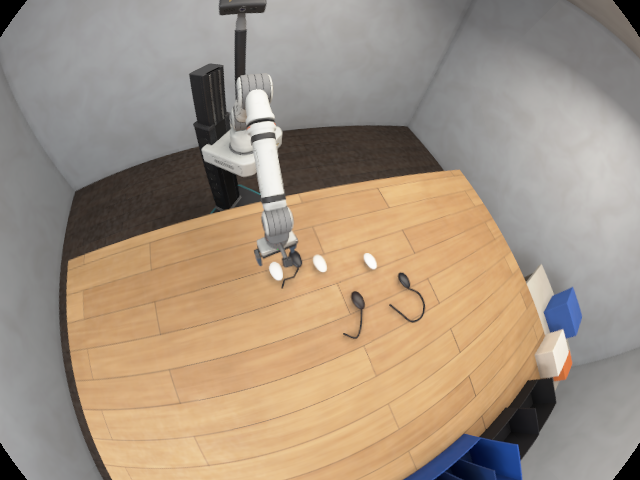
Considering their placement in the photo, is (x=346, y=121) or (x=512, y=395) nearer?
(x=512, y=395)

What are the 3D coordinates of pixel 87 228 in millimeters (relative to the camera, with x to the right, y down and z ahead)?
(-2324, -115, 1430)

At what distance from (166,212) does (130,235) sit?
409 millimetres

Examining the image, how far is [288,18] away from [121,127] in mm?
1825

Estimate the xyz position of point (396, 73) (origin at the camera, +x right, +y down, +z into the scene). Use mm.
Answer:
(913, -1988, 2113)

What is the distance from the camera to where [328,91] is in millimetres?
2136

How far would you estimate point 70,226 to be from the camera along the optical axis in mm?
1374

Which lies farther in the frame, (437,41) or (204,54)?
(437,41)

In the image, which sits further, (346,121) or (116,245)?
(346,121)

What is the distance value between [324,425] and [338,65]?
2.761 meters

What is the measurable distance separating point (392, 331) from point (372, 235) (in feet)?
1.493

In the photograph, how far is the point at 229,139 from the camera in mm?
1004

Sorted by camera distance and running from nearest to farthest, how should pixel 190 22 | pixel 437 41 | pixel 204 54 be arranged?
pixel 190 22
pixel 204 54
pixel 437 41

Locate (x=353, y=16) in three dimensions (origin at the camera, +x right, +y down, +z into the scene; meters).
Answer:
(0.308, -2.053, 1.362)

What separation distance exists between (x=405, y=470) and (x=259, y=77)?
1.508m

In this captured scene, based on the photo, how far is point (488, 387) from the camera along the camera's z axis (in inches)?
31.07

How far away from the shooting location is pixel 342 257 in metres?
0.989

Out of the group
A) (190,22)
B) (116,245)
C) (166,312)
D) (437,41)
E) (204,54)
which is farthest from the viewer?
(437,41)

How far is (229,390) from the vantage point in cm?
65.6

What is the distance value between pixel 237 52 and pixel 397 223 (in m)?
1.134

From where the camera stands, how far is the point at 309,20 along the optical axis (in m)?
1.323

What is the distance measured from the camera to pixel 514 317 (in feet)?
3.316

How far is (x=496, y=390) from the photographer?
30.81 inches
